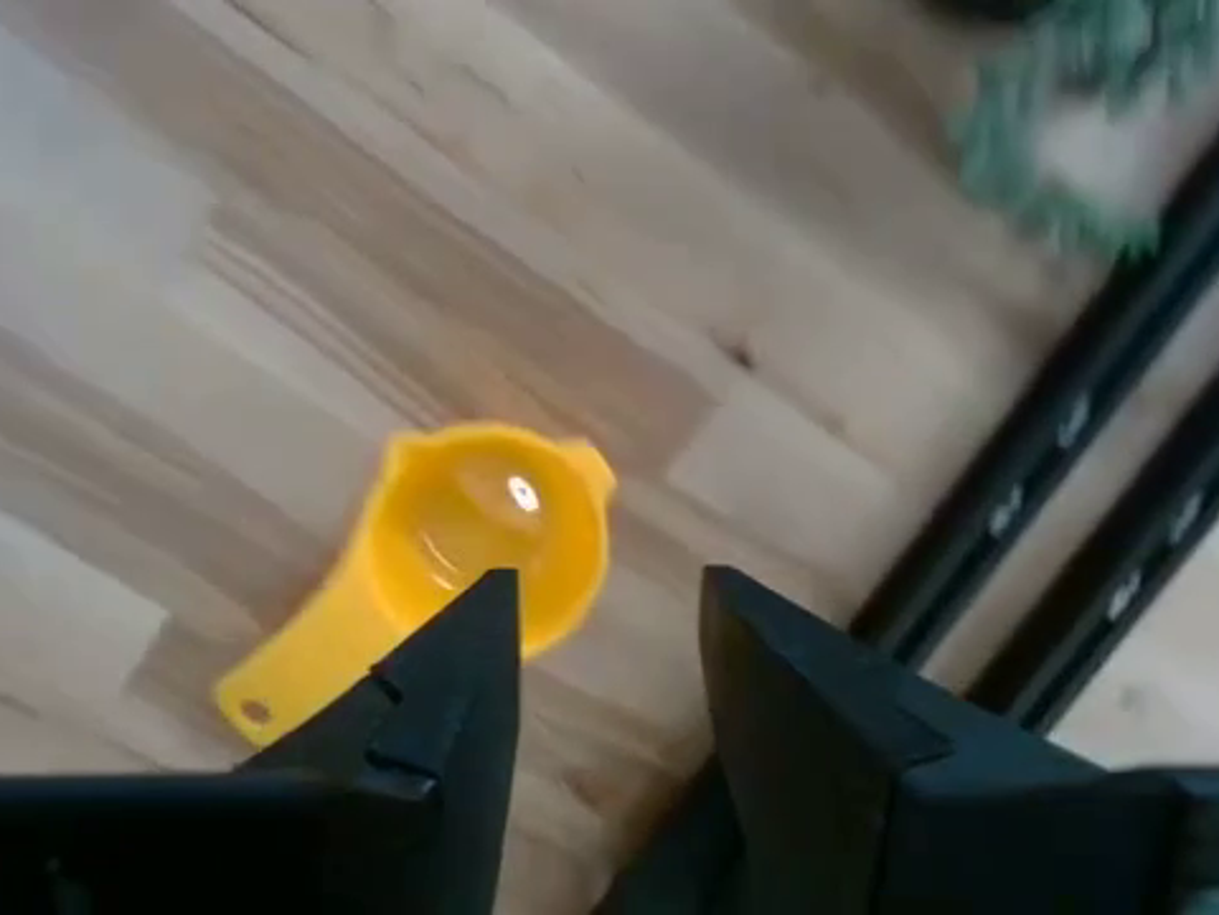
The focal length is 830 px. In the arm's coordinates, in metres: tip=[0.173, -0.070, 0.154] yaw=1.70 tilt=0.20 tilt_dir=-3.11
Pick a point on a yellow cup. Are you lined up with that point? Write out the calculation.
Yellow cup: pixel (488, 496)
Going straight down, the gripper lands at: (571, 451)
Gap right in the picture ≈ -0.024 m
Gap up in the picture ≈ -0.016 m
Picture right, in the arm's axes = (cos(yaw), sin(yaw)) = (cos(1.70), sin(1.70)) = (-0.129, 0.992)
Picture up, in the arm's axes = (-sin(yaw), cos(yaw)) = (-0.992, -0.129)
Move = gap right * picture right + gap up * picture up = -0.024 * (-0.129, 0.992) + (-0.016) * (-0.992, -0.129) = (0.019, -0.022) m
New position = tip + move = (0.173, -0.070) + (0.019, -0.022) = (0.192, -0.092) m
Length of the move = sqrt(0.019^2 + (-0.022)^2) = 0.029 m
Lined up (within 0.02 m)? 0.029 >= 0.02, so no
